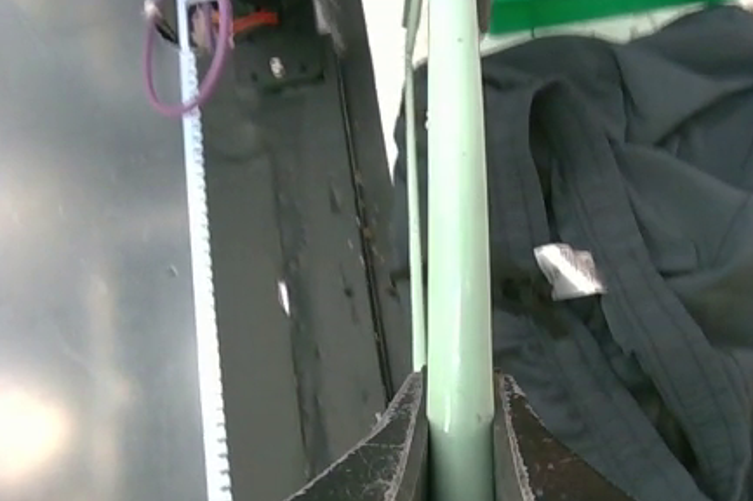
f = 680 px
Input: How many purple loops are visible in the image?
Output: One purple loop
Input: How far is the small white label @ (x=567, y=270) beyond where the jaws currently end, along the gripper axis? I need it in meters. Digits only.
Output: 0.222
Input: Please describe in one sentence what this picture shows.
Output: A gripper holds a pale green pole over a dark, scuffed surface, with crumpled dark fabric on the right and a glossy grey surface on the left.
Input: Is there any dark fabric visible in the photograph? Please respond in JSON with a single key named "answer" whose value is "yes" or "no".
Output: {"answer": "yes"}
